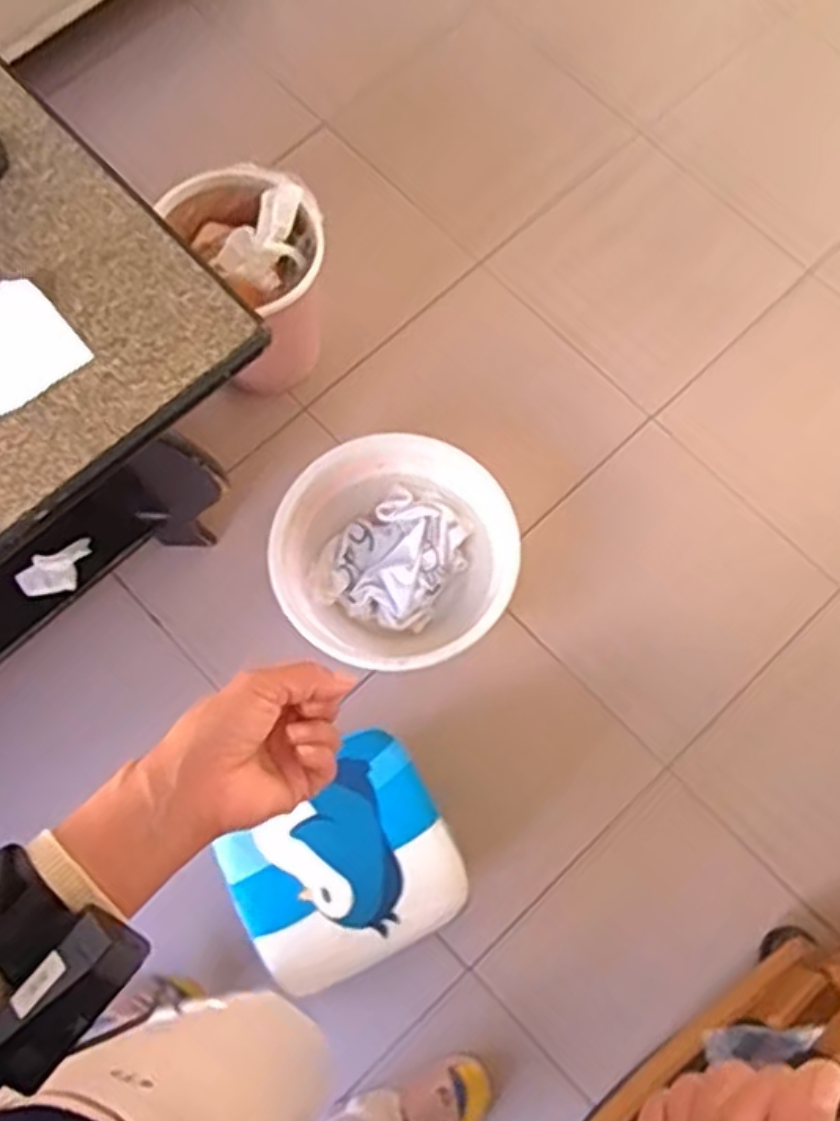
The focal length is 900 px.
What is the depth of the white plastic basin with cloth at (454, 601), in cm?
134.5
